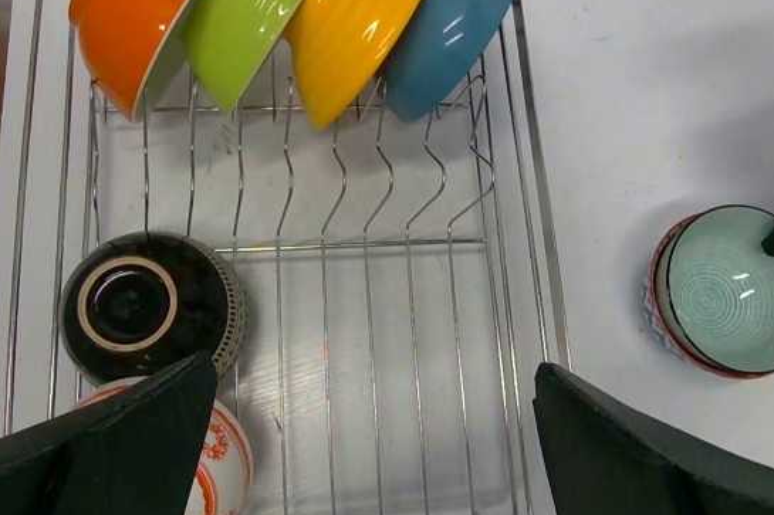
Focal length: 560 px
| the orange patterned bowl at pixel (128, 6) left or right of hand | left |
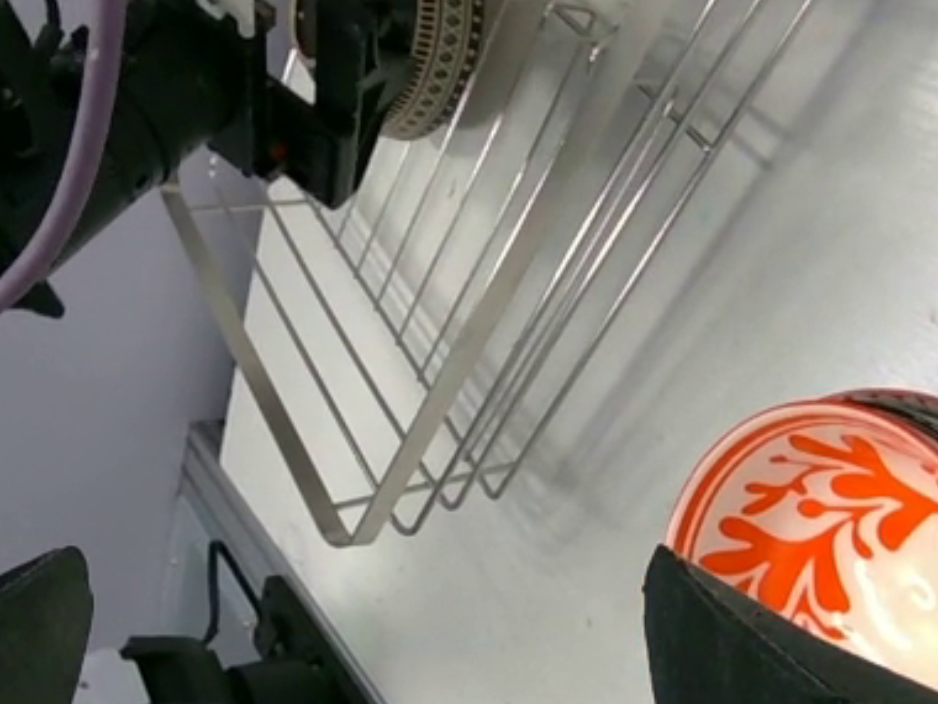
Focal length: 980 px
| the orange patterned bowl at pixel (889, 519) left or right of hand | right |
